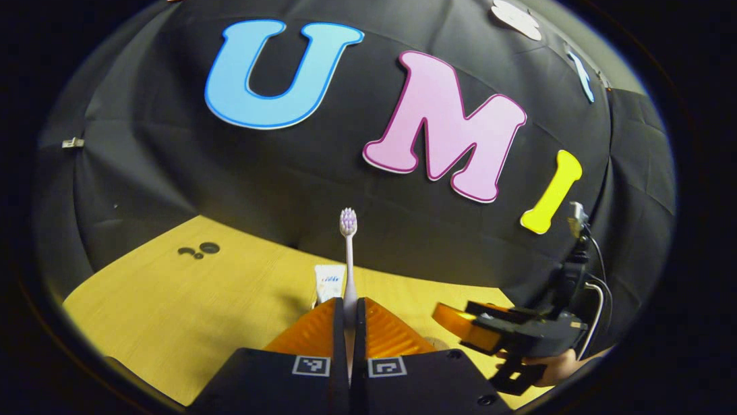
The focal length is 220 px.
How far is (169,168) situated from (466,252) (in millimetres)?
853

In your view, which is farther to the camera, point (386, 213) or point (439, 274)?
point (439, 274)

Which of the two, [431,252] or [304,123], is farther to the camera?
[431,252]

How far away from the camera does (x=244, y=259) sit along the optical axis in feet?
1.41

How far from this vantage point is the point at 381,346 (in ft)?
0.27

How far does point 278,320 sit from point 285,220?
0.877 feet

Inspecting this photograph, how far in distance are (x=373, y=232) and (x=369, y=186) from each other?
0.441ft

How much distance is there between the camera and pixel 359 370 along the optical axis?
0.207 ft

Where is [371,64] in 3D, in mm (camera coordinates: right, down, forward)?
(14, -320, 340)

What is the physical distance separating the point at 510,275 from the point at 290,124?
2.826 ft

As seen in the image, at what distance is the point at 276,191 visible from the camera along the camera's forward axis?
1.458 feet

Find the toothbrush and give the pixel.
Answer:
(348, 254)

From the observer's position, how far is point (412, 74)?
35.1 cm

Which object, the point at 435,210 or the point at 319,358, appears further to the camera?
the point at 435,210

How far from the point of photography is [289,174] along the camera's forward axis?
1.398 feet

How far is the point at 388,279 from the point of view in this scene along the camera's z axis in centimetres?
57.5

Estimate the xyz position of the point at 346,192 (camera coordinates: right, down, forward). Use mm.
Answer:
(-47, -36, 455)

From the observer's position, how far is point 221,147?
0.38 m
